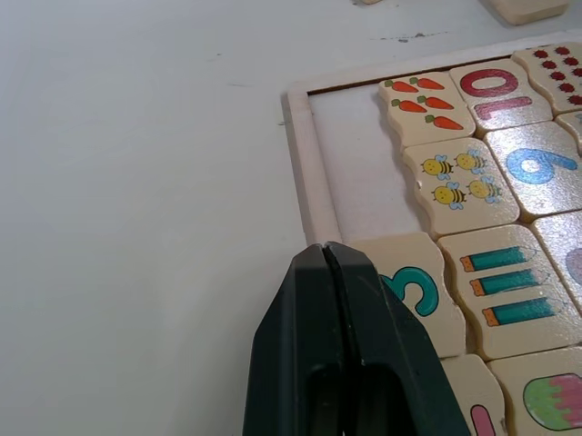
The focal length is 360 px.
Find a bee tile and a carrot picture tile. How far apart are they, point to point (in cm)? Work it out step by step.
Bee tile: pixel (459, 181), depth ≈ 11.8 cm
Carrot picture tile: pixel (423, 104), depth ≈ 13.8 cm
Offset across the image ≈ 3.2 cm
Depth offset = 13.8 - 11.8 = 2.0 cm
Distance = √(offset across the image² + depth offset²) = √(3.2² + 2.0²) = 3.8 cm
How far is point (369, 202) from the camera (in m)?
0.121
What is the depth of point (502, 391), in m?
0.087
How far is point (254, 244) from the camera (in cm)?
12.2
